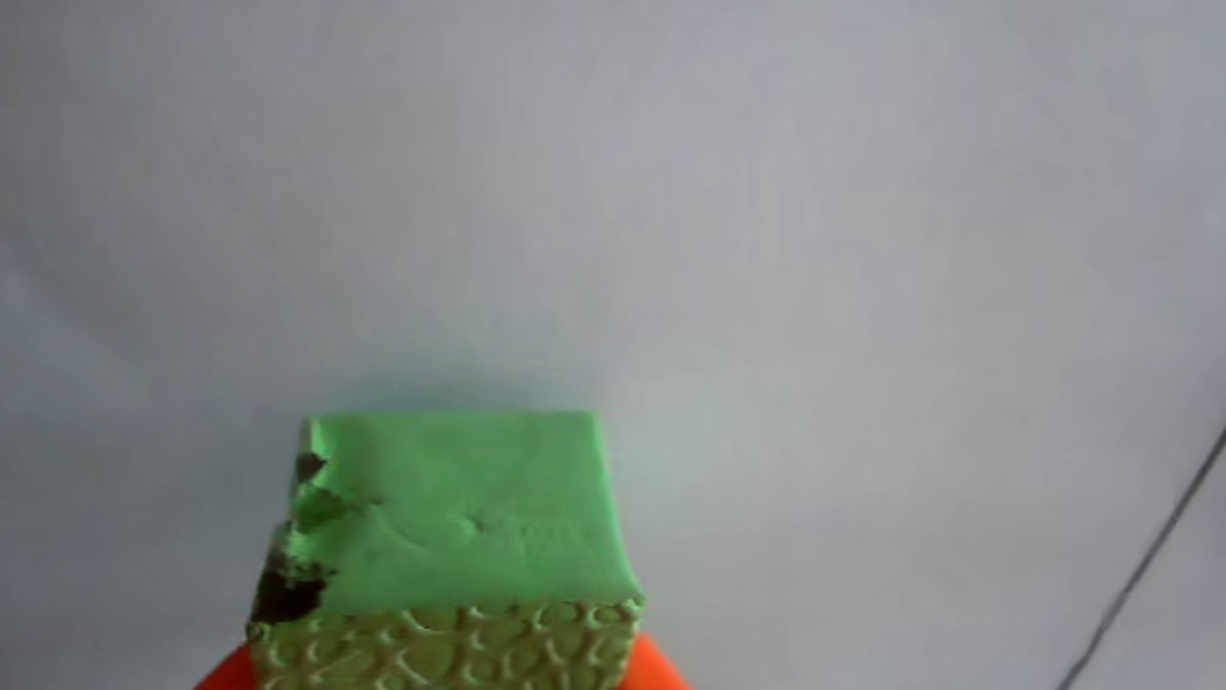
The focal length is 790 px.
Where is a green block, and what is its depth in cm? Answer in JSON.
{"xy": [443, 629], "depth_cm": 7.8}
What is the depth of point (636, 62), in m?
0.094
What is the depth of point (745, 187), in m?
0.102
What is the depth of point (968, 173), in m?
0.104
